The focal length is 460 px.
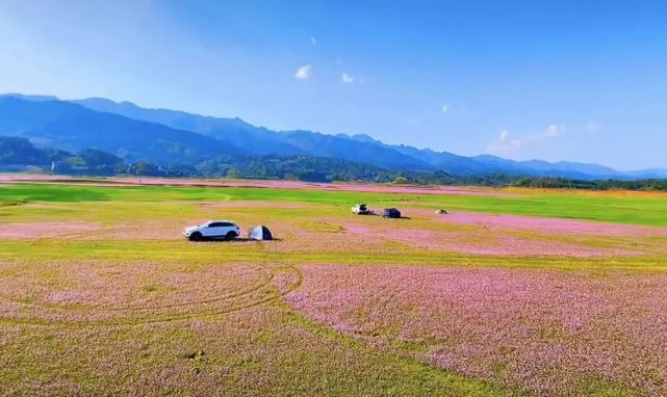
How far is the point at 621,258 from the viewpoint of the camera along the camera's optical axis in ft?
127

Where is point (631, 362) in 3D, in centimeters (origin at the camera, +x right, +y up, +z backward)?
(1096, -604, -1695)

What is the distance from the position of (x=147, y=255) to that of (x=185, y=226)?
1897 cm

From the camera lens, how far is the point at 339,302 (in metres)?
23.5

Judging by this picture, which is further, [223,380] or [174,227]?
[174,227]

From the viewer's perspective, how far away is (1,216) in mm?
57938

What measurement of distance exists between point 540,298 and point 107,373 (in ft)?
69.9

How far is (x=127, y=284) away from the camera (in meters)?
26.0

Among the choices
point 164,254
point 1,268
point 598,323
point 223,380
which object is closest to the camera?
point 223,380

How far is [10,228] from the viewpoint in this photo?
1871 inches

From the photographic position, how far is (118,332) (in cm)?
1875

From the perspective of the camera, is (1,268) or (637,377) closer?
(637,377)

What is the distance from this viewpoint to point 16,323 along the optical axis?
19.5 m

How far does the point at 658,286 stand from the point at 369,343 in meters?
21.8

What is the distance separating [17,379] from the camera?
47.6ft

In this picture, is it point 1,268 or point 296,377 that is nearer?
point 296,377

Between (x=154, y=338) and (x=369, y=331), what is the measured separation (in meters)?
8.75

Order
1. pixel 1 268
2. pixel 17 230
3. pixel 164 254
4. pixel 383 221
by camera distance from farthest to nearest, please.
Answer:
pixel 383 221 → pixel 17 230 → pixel 164 254 → pixel 1 268

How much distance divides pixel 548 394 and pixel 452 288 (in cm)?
1254

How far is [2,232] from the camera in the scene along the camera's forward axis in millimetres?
44469

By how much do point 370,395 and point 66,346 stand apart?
1155 centimetres

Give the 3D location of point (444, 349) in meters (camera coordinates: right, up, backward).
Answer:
(4.30, -5.84, -17.77)

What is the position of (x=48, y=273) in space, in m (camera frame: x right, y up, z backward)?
(-17.40, -4.61, -28.09)
